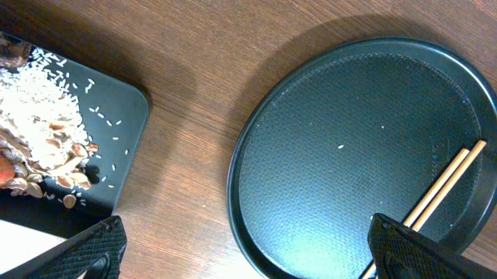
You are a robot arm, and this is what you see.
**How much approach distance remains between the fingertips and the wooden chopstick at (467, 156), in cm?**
22.3 centimetres in the pointing direction.

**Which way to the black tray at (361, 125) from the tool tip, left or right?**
Right, that's it.

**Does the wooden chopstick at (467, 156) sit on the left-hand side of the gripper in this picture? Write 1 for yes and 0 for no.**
0

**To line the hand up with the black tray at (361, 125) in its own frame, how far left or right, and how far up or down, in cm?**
Aligning the claw with the black tray at (361, 125) in the gripper's frame takes 14.0 centimetres right and 5.0 centimetres down.

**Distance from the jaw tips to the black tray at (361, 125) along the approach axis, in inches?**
8.7 inches more.

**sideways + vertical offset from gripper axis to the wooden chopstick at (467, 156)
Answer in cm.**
It's 29.3 centimetres right and 9.5 centimetres down in the gripper's frame.

